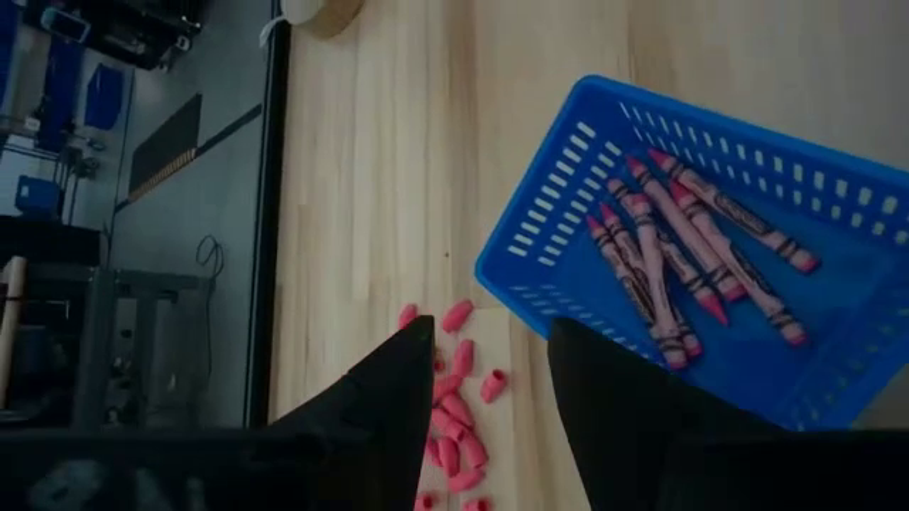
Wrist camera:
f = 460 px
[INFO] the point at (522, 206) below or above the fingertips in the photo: above
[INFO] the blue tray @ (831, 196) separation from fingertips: 14.6 centimeters
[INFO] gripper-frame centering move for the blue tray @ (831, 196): right by 12.7 centimeters and up by 2.0 centimeters
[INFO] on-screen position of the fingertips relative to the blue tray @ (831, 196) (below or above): below
